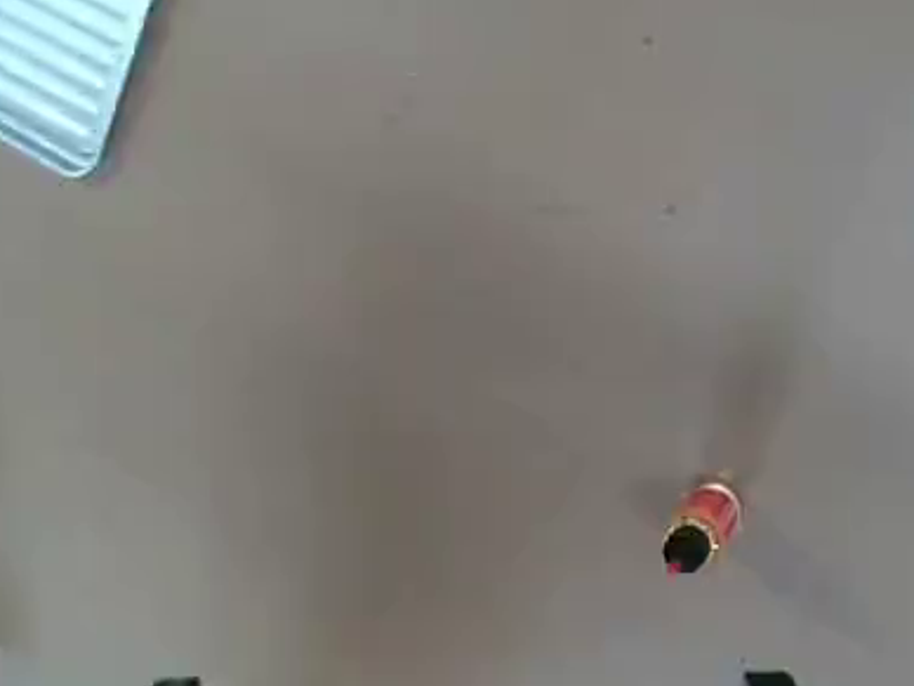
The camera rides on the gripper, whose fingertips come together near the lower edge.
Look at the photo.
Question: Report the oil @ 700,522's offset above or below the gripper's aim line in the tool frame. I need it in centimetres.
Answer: Shift 6.7 cm down.

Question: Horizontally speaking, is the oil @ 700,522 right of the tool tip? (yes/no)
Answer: Yes.

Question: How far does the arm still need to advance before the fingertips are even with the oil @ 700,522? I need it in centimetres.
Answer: That'd be 31.7 cm.

